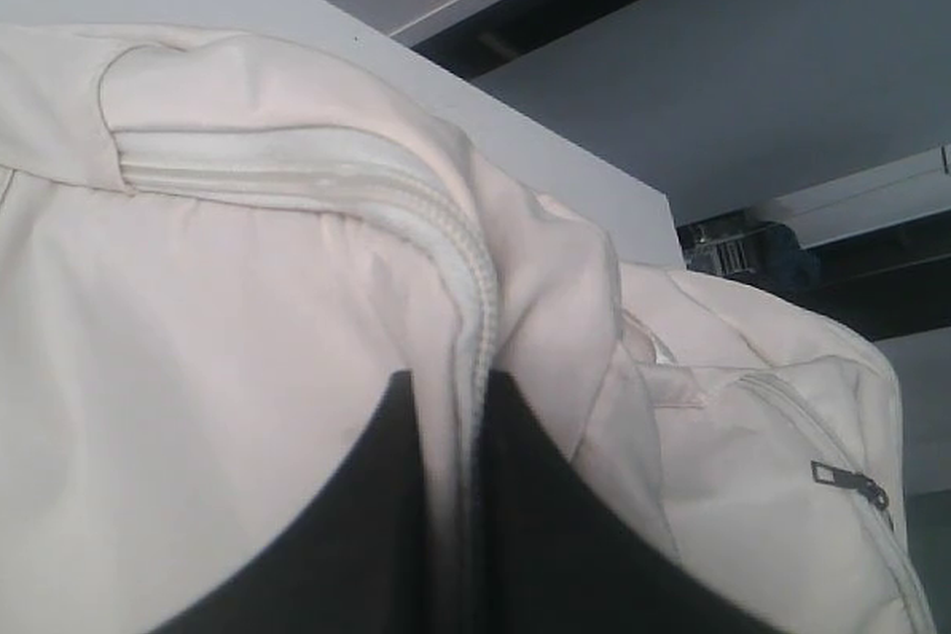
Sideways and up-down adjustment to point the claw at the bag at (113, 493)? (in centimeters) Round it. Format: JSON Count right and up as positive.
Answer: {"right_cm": -8, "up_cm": -6}
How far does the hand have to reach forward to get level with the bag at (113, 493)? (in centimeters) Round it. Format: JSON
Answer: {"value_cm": 6}
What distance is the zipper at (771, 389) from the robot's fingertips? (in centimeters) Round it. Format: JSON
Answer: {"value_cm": 33}
